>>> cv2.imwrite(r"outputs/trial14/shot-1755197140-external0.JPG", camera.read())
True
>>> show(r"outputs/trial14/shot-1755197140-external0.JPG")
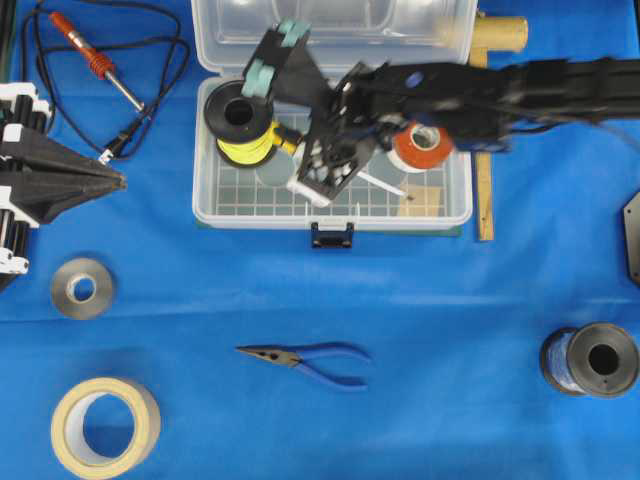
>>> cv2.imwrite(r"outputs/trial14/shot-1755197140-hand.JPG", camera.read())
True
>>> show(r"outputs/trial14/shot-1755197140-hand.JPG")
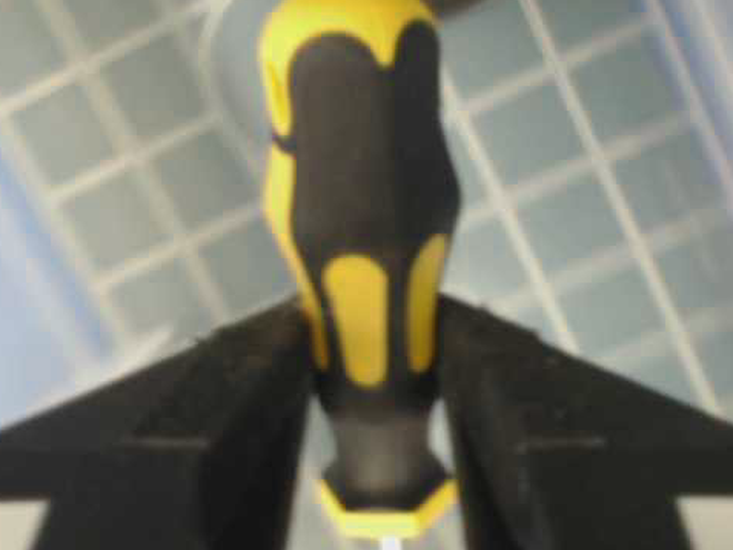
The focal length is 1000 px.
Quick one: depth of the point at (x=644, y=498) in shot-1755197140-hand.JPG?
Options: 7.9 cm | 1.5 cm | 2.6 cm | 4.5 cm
7.9 cm
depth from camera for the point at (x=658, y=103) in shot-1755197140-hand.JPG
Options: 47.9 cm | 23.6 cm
23.6 cm
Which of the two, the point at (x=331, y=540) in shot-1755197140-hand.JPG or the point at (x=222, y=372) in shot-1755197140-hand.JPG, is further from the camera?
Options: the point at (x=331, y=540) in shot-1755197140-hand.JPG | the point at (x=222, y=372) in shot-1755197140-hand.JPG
the point at (x=331, y=540) in shot-1755197140-hand.JPG
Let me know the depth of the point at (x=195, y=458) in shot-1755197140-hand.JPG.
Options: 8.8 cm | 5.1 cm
8.8 cm
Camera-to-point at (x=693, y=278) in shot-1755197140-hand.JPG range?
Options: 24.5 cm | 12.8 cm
24.5 cm
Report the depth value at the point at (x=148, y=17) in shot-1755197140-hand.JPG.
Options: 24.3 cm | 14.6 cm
24.3 cm
